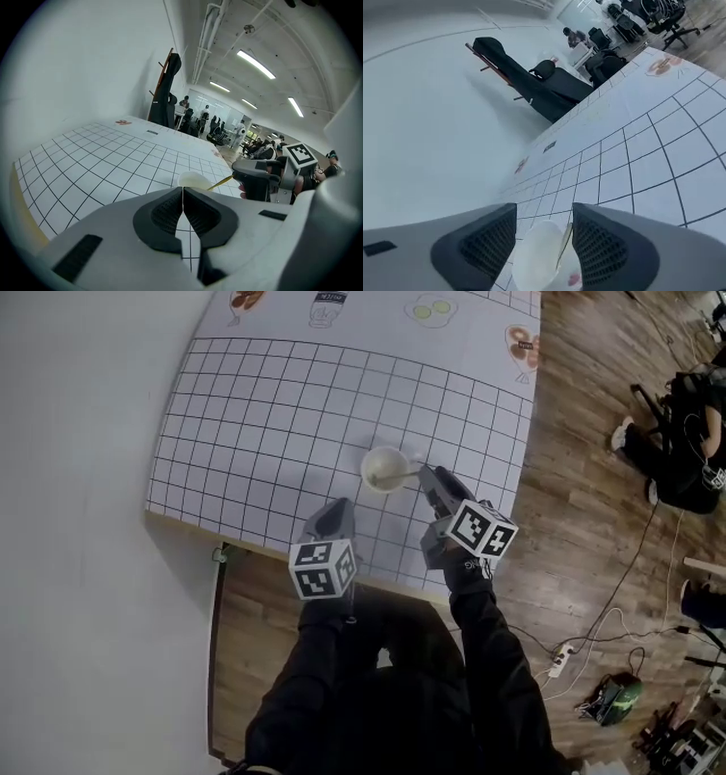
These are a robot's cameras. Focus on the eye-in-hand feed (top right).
(1) At what distance from the camera does the cup at pixel (544,257) appear, in centimetres? A rough figure will do.
Solution: 19 cm
(2) At what distance from the camera does the spot at (639,30) appear, in centimetres? A rough figure will do.
Solution: 272 cm
(3) At what distance from the camera does the spot at (674,158) appear, in centimetres? A rough figure will do.
Solution: 18 cm
(4) At what distance from the camera does the spot at (539,39) appear, in centimetres? A rough figure will do.
Solution: 256 cm
